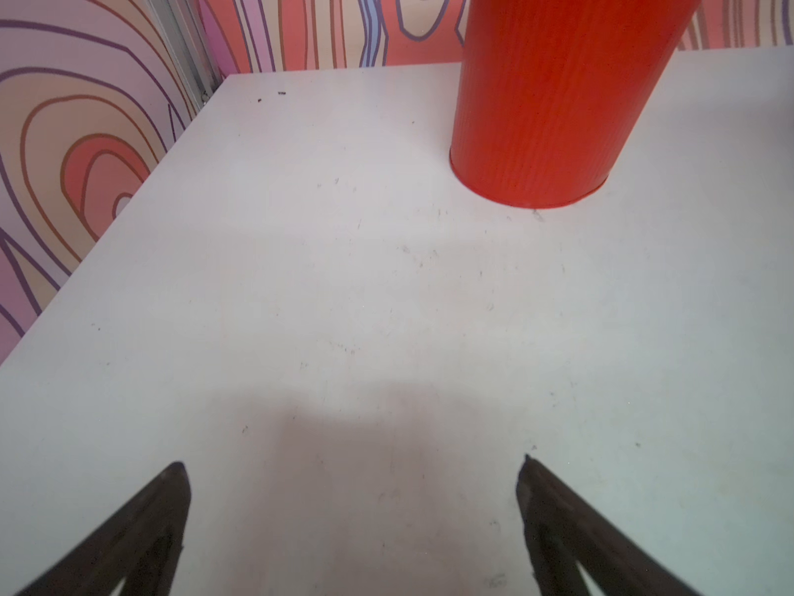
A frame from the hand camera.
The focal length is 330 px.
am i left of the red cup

yes

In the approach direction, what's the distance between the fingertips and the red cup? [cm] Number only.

11.9

